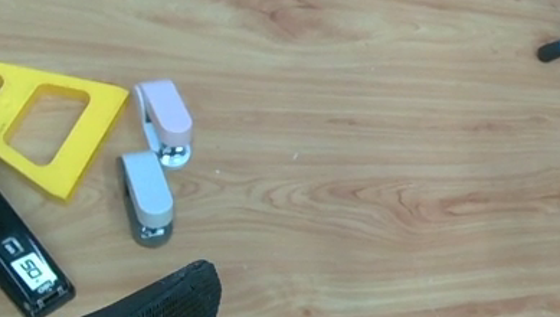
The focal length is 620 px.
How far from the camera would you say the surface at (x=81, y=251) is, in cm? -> 44.7 centimeters
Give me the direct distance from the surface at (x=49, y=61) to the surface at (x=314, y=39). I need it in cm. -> 21.6 centimeters
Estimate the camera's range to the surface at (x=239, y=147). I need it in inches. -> 20.1 inches
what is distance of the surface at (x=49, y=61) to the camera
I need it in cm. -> 50.7 centimeters
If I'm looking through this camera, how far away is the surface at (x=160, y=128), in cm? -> 46.0 centimeters
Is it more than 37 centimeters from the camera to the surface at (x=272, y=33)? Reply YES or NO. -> YES
